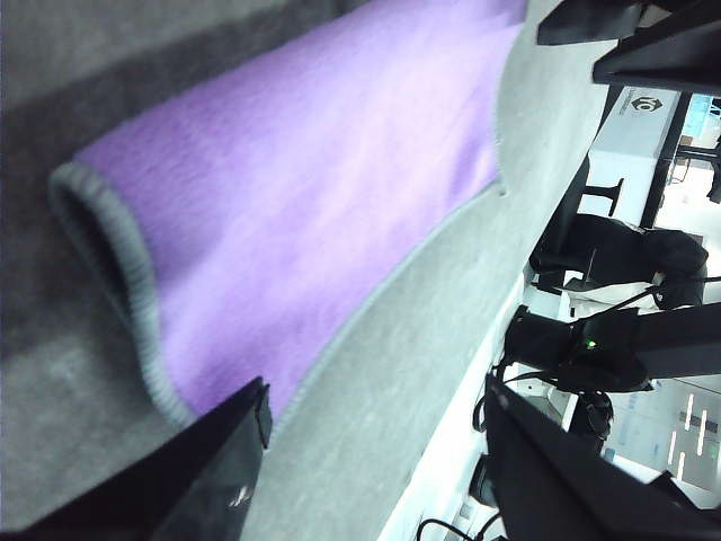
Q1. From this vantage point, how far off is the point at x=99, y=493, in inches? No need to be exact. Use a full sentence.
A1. The range from the camera to the point at x=99, y=493 is 3 inches.

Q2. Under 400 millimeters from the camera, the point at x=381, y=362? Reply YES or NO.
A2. YES

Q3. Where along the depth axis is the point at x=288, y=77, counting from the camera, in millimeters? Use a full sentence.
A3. From where the picture was taken, the point at x=288, y=77 is about 138 millimeters away.

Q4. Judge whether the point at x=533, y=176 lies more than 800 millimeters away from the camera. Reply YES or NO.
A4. NO

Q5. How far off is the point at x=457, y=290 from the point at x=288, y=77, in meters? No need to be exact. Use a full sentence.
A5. The direct distance between the point at x=288, y=77 and the point at x=457, y=290 works out to 0.26 meters.

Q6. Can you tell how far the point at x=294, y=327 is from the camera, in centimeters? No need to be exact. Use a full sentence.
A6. From the lens, the point at x=294, y=327 is about 18 centimeters away.

